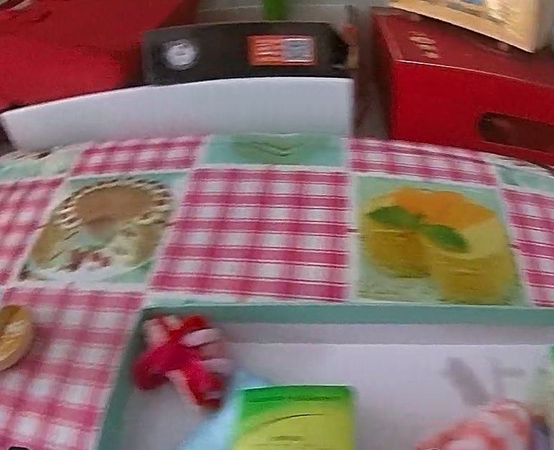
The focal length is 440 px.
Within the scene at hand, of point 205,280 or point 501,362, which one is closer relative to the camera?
point 501,362

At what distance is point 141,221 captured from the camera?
31.2cm

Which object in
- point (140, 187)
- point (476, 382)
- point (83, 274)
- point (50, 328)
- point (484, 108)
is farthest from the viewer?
point (484, 108)

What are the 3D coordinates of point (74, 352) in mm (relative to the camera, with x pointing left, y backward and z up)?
(122, -233, -73)

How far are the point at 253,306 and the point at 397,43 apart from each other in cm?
37.5

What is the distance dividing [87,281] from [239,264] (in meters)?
0.10

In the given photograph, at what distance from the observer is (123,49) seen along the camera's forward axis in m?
0.40

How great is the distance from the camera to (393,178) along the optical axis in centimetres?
32.5

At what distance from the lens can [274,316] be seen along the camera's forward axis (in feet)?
0.71

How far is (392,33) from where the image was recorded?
479 mm

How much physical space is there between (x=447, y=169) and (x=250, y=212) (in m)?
0.16

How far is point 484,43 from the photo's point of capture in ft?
1.53

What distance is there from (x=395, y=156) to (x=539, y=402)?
21.7 centimetres

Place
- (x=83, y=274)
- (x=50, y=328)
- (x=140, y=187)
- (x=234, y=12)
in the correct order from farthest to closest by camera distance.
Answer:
(x=234, y=12)
(x=140, y=187)
(x=83, y=274)
(x=50, y=328)

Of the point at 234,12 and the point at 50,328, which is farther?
the point at 234,12

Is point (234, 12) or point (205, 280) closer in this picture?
point (205, 280)

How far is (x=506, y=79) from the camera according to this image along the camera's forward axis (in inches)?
15.62

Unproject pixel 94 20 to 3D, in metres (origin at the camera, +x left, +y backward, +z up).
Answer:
(0.193, -0.431, 0.246)

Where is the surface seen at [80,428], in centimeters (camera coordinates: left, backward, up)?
(10.4, -19.6, -10.5)

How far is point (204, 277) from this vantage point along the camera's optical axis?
0.27 m

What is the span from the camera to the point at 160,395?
0.20 meters

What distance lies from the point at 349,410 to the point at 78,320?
0.602ft

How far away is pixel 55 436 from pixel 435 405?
7.97 inches
